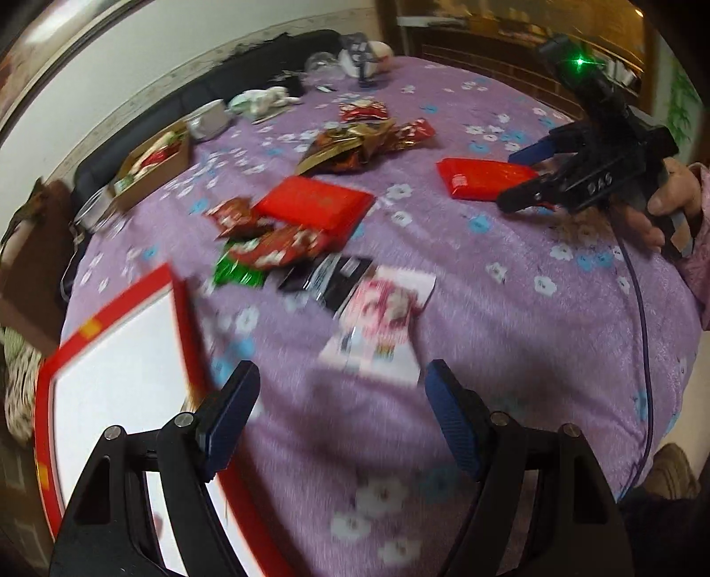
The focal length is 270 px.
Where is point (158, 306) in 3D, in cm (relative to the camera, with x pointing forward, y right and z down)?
(20.9, -16.6, 1.4)

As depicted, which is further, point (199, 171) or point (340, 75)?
point (340, 75)

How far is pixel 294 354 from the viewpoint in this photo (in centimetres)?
16.6

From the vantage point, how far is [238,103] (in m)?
0.454

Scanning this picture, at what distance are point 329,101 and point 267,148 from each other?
0.181 meters

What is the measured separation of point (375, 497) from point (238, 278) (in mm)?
177

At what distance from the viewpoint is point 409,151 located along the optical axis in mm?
266

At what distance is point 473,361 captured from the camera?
13.9 centimetres

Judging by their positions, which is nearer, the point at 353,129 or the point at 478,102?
the point at 353,129

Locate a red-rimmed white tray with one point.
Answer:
(111,381)

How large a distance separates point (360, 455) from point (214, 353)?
0.368 ft

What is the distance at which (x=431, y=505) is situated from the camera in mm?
101

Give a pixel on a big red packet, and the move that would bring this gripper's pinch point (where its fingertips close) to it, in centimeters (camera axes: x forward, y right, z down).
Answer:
[315,208], offset (8.6, -2.1, -10.2)

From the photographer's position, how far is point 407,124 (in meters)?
0.252

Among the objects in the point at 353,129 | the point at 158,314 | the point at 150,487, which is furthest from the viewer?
the point at 353,129

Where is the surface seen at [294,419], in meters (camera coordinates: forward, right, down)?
(0.140, -0.026, 0.072)

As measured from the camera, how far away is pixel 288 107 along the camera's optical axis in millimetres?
425

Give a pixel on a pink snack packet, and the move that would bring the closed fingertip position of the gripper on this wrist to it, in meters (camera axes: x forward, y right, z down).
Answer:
(381, 323), offset (0.012, 0.021, -0.018)

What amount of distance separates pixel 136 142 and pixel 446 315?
160.0 centimetres

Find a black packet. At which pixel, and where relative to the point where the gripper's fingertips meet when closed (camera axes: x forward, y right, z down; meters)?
(328, 275), offset (0.042, -0.008, -0.045)

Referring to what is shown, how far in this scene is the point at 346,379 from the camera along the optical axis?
151 millimetres
